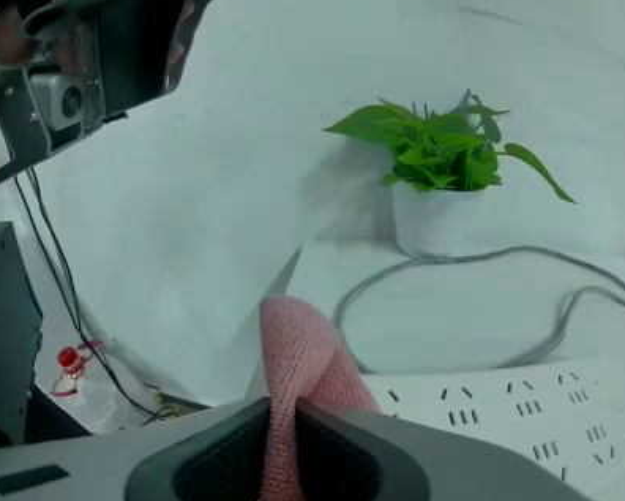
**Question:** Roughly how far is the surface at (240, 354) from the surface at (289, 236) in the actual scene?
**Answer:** around 0.351 m

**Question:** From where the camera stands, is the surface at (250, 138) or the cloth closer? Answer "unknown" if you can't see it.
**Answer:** the cloth

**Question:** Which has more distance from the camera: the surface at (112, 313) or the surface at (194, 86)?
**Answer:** the surface at (112, 313)

